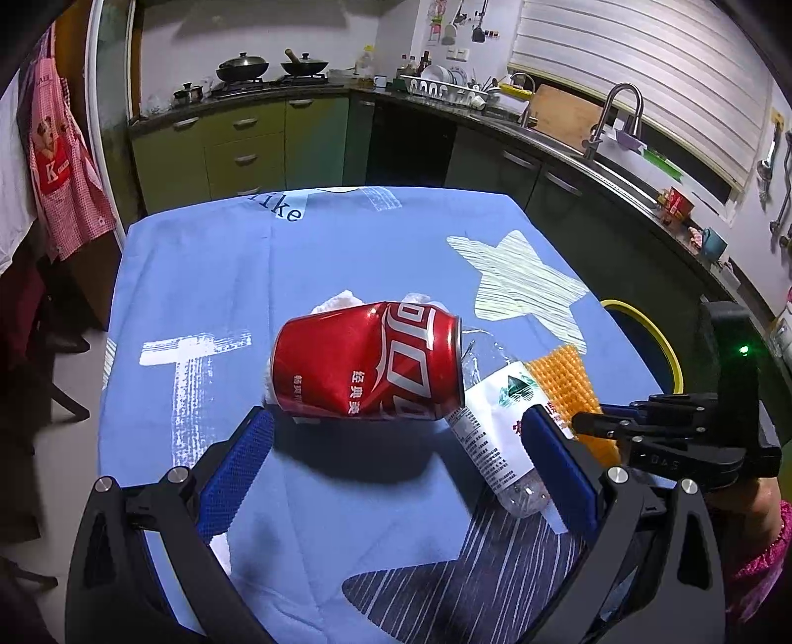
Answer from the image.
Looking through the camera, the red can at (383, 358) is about 159 millimetres away.
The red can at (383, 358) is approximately 66 millimetres in width.
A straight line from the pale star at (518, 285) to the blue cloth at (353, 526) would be 320 millimetres long.
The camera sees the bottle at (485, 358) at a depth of 204 millimetres.
